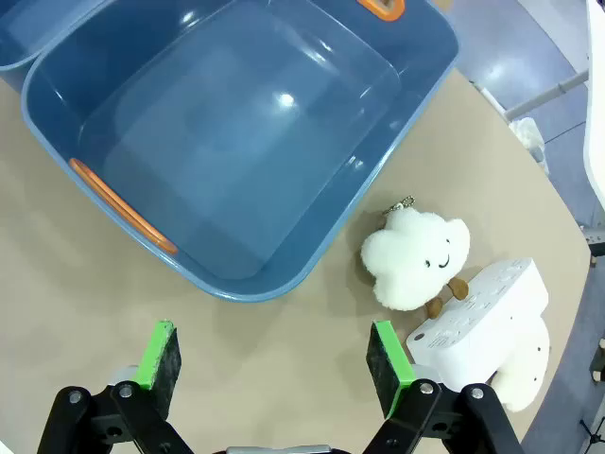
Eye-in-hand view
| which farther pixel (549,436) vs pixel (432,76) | pixel (549,436) |
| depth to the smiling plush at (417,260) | 23.6cm |
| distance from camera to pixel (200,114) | 25.4cm |
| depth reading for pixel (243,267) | 24.7cm |
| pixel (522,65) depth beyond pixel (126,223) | 132.7cm |
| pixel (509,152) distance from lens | 35.0cm |
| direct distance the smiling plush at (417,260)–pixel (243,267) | 12.6cm |
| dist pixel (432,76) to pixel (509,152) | 18.3cm |
